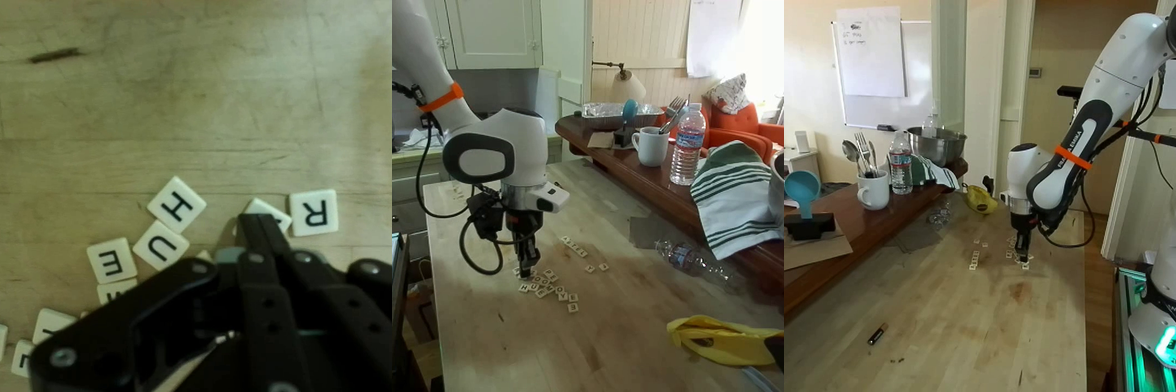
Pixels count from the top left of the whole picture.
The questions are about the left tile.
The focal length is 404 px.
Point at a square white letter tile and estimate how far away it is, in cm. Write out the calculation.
Position in the image: (263, 206)
Opposite edges: (248, 204), (290, 225)
Apparent size = √((290 - 248)² + (225 - 204)²) = 47 px
True size ≈ 2.0 cm
Depth = focal length × true size / apparent size = 404 × 2.0 / 47 = 17.2 cm
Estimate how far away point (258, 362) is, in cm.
7.5
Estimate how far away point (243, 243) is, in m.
0.149
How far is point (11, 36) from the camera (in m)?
0.162
